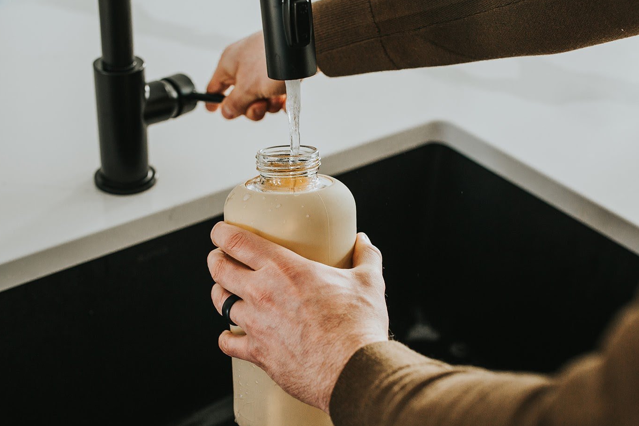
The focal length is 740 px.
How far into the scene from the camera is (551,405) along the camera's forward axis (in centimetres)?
33

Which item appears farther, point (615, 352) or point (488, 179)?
point (488, 179)

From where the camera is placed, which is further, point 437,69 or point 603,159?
point 437,69

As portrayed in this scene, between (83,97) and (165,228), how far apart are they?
1.11 feet

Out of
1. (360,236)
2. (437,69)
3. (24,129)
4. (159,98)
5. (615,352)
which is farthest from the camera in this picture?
(437,69)

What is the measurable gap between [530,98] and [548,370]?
1.31ft

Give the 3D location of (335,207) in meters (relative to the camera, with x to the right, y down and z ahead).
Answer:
(0.01, 0.00, 0.55)

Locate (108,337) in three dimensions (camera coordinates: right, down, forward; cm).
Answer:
(-21, 13, 74)

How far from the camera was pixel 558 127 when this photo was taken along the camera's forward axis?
977mm

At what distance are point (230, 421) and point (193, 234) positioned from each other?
23 cm

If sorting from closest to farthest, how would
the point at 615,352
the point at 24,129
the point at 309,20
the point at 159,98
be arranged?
the point at 615,352 → the point at 309,20 → the point at 159,98 → the point at 24,129

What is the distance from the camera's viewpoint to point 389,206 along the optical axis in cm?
92

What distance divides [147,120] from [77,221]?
0.12 meters

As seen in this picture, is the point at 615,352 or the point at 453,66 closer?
the point at 615,352

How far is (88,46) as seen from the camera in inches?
44.8

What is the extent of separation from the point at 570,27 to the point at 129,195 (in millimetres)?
467

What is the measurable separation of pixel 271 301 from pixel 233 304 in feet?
0.17

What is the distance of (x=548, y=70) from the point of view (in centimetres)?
118

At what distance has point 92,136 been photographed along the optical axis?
896 millimetres

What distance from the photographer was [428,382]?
404mm

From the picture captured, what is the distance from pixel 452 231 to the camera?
97 cm

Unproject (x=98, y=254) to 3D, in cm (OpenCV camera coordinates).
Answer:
(-21, 4, 70)

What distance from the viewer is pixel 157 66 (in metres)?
1.06
